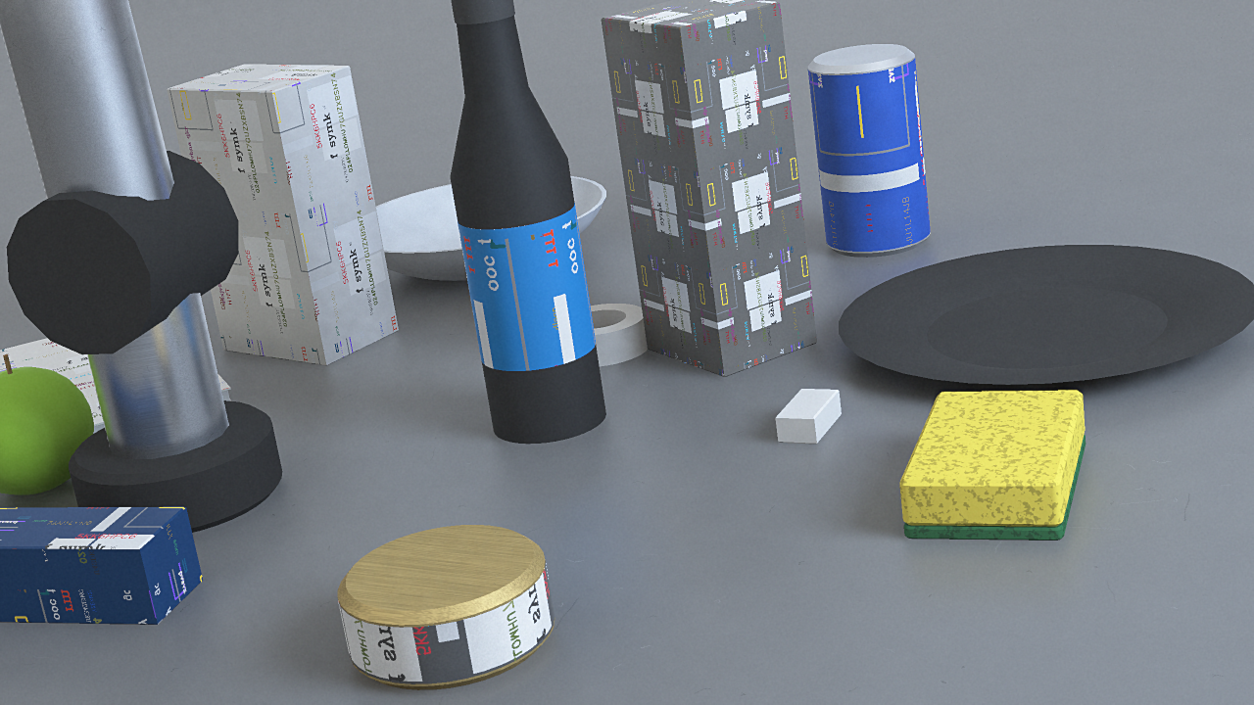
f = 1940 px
The camera's distance to the plate at (x=1048, y=314) is greater than its distance to the sponge at (x=994, y=466) by 23.5 cm.
The can at (x=870, y=150) sits 118.5 cm from the camera.
Judging by eye, the box at (x=291, y=210) is 112.7 cm from the camera.
Taking depth into account, the plate at (x=1048, y=314) and the box at (x=291, y=210) are 43.4 cm apart.
Looking at the point at (x=177, y=673) and the point at (x=736, y=175), the one further back is the point at (x=736, y=175).
